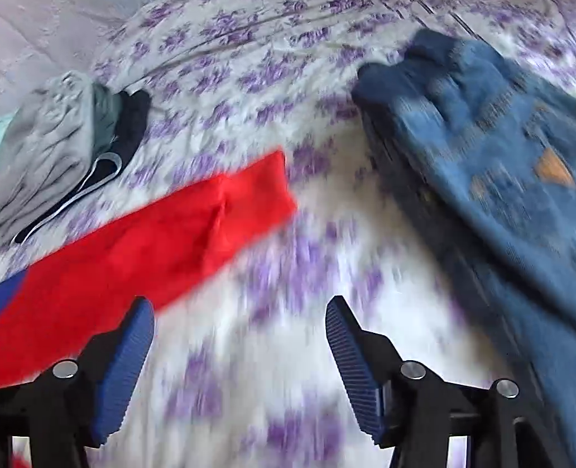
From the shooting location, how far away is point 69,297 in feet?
0.85

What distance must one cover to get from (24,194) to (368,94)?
41.4 cm

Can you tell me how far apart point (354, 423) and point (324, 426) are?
0.01 metres

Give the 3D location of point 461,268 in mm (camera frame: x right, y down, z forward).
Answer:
(82, 17, 146)

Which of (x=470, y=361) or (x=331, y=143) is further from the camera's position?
(x=331, y=143)

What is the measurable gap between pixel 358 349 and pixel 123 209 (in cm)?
30.1

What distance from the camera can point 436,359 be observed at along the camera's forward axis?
13.8 centimetres

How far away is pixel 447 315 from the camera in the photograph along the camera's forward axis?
0.15m

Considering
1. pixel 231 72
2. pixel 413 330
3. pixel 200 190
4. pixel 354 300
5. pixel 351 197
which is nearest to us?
pixel 413 330

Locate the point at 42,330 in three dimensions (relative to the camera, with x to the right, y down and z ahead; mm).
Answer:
(-221, 93, 248)

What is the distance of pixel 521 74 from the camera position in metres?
0.19

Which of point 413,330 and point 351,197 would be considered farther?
point 351,197

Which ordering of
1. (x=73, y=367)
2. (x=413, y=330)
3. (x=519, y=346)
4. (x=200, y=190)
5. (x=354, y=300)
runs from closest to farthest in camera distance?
(x=73, y=367) < (x=519, y=346) < (x=413, y=330) < (x=354, y=300) < (x=200, y=190)

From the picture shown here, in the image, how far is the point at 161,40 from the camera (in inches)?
18.90

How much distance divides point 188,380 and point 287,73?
12.55 inches

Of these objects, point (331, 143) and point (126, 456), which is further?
point (331, 143)

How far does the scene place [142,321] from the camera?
0.10 meters

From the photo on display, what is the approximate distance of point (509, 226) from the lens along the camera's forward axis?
0.13 m

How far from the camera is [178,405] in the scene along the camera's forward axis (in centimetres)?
17.3

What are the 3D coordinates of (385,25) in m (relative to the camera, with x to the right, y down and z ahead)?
(0.120, -0.235, 0.332)

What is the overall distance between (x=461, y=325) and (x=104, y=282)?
262mm

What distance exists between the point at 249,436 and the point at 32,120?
473mm

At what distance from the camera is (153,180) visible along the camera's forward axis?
1.084ft
